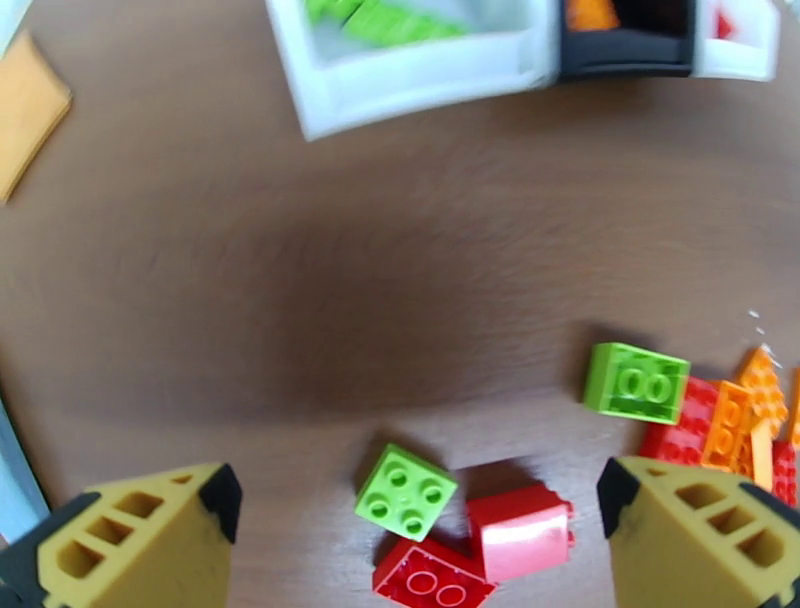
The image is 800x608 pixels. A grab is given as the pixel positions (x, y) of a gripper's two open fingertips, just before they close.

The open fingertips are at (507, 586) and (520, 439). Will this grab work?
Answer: No

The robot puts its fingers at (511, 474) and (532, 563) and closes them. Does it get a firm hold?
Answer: Yes

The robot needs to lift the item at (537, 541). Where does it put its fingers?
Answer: [[427, 553], [591, 497]]

